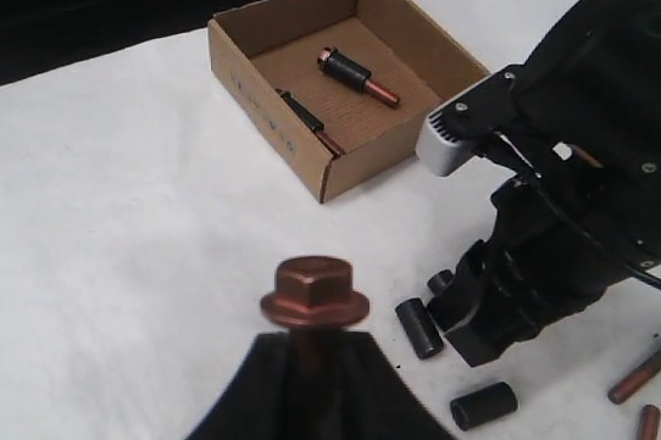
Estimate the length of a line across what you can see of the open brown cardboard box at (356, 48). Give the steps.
Actual size ~ 15.1 cm
Edges: (259, 132), (412, 2)
Size in pixels = sqrt((412 - 259)**2 + (132 - 2)**2) = 201 px
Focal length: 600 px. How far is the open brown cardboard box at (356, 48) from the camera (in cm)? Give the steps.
Distance from the camera = focal length * actual size / size in pixels = 600 * 15.1 / 201 = 45.1 cm
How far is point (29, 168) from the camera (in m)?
0.404
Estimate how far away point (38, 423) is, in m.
0.322
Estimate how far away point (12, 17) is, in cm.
47.6
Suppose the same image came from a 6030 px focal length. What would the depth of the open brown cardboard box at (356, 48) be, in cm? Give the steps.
Distance from the camera = focal length * actual size / size in pixels = 6030 * 15.1 / 201 = 453.0 cm
